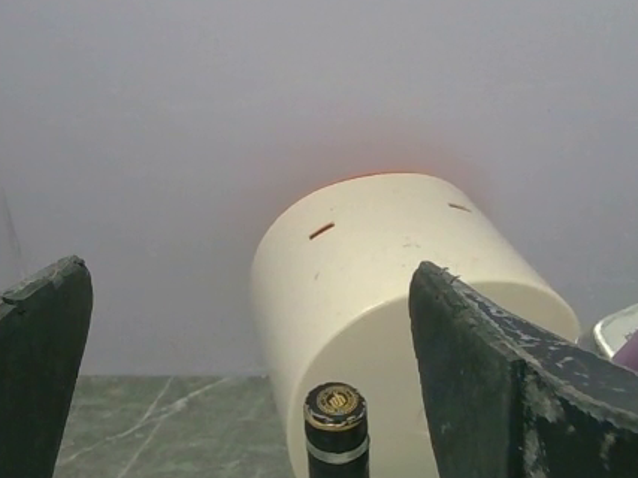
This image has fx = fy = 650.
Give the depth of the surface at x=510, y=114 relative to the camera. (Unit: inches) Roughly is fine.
About 23 in
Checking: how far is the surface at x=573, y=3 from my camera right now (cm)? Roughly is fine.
About 53 cm
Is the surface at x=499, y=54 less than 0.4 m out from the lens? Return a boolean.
False
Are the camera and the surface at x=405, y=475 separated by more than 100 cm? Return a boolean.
False
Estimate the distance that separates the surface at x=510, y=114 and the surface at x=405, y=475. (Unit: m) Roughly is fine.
About 0.32 m
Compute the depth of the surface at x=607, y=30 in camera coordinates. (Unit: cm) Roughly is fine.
About 54 cm
